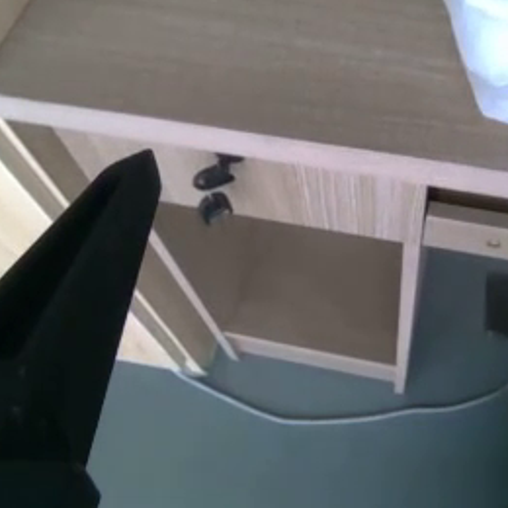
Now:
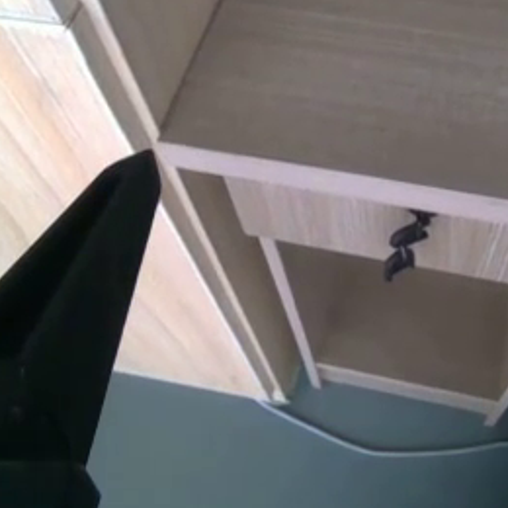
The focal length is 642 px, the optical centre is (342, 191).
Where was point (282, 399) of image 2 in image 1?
[198, 370]
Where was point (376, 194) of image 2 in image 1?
[170, 137]
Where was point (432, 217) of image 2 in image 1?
[239, 161]
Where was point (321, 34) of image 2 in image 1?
out of view
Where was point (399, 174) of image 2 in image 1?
[189, 117]
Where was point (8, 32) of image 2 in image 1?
out of view
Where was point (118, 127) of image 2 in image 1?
out of view
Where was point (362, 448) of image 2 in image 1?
[275, 416]
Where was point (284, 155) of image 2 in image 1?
[86, 101]
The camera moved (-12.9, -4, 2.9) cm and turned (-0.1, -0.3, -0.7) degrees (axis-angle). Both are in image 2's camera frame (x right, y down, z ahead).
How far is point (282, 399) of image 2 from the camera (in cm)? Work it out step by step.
In image 1: (198, 370)
Lens distortion: small
With the camera's turn undone = (198, 370) rotated by (0.1, 0.3, 0.7) degrees = (199, 367)
Shift in x = 199 − 282 = -83 px
Pixels from centre = 199 − 342 = -143 px
Depth = (focal length × move right − pixels from centre × move ahead) ÷ shift = (642 × (-12.9) − (-143) × 2.9) ÷ (-83) = (-8281.8 − (-414.7)) ÷ (-83) = -7867.1 ÷ (-83) = 94.8 cm
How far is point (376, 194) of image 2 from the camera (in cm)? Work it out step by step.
In image 1: (170, 137)
Lens distortion: small
With the camera's turn undone = (170, 137) rotated by (0.1, 0.3, 0.7) degrees = (174, 134)
Shift in x = 174 − 376 = -202 px
Pixels from centre = 174 − 342 = -168 px
Depth = (focal length × move right − pixels from centre × move ahead) ÷ shift = (642 × (-12.9) − (-168) × 2.9) ÷ (-202) = (-8281.8 − (-487.2)) ÷ (-202) = -7794.6 ÷ (-202) = 38.6 cm
